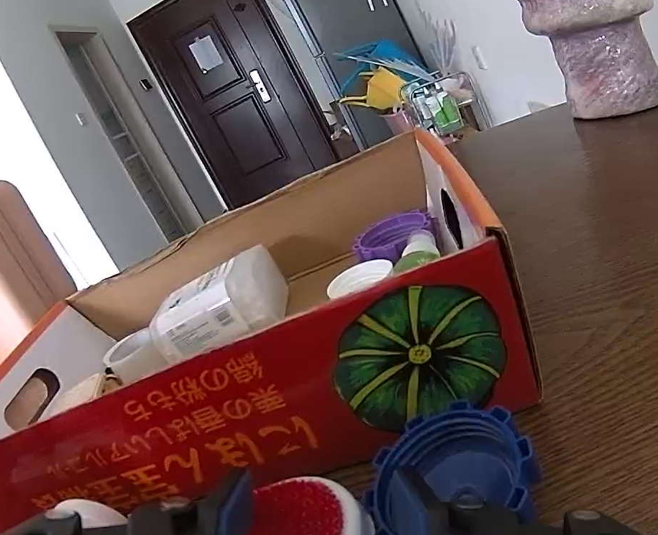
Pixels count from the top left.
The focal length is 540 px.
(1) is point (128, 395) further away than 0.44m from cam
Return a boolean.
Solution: False
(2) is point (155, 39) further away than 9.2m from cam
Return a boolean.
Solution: False
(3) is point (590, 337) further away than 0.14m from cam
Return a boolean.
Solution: True
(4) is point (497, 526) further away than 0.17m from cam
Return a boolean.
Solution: False
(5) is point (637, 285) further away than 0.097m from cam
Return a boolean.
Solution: True
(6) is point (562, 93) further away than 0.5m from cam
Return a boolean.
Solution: True
